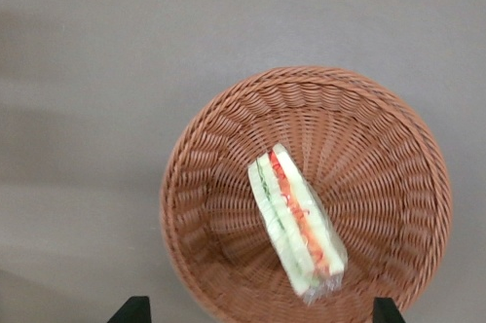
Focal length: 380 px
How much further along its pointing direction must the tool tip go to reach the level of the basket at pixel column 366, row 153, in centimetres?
~25.6cm

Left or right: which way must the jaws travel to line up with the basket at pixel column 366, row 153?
right

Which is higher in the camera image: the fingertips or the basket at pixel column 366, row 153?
the basket at pixel column 366, row 153

